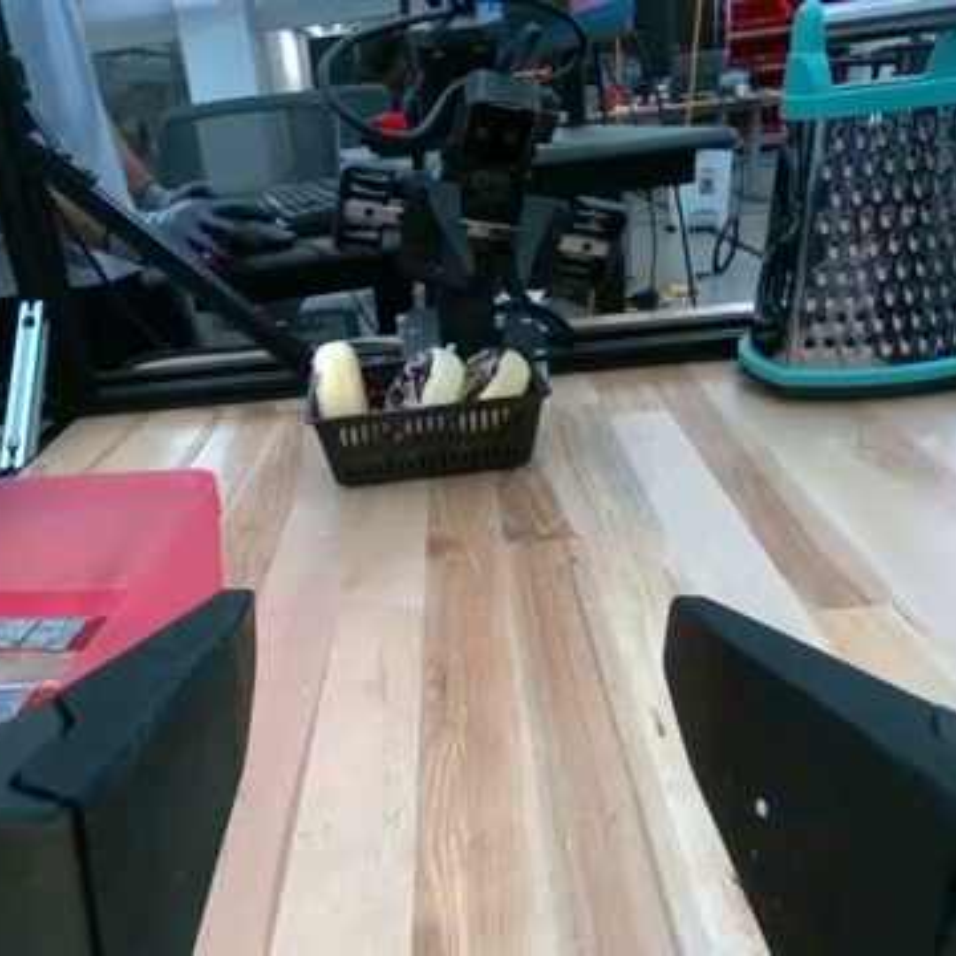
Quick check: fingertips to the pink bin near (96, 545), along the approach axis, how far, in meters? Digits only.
0.335

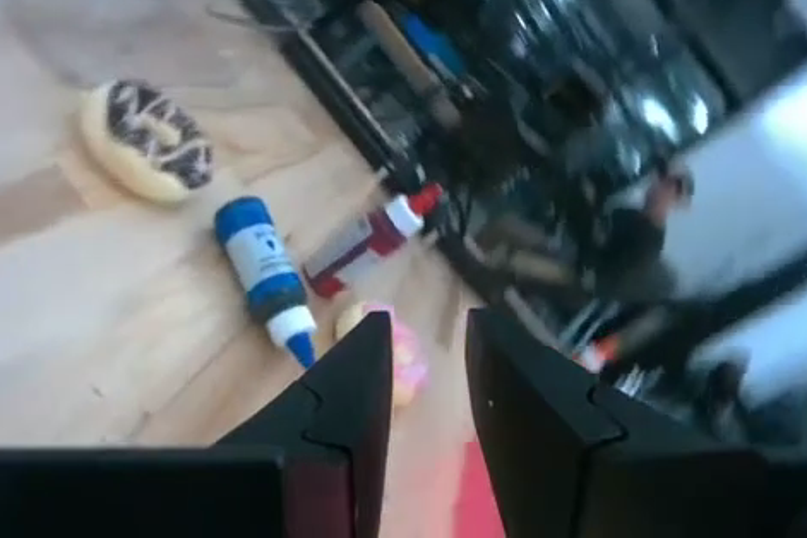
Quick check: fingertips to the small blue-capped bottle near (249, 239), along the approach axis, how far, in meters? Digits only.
0.229

